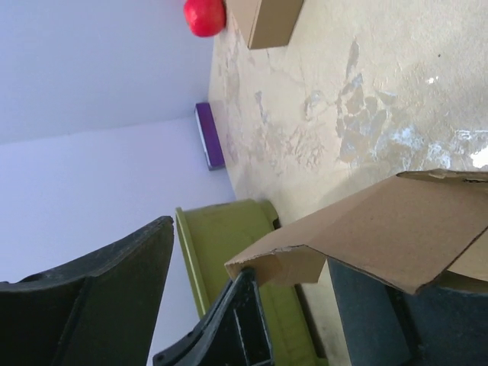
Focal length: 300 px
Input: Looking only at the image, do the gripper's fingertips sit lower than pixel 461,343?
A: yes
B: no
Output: B
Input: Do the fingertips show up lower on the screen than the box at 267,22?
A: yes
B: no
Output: A
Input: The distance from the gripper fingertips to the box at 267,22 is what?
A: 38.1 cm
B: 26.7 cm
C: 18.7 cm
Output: B
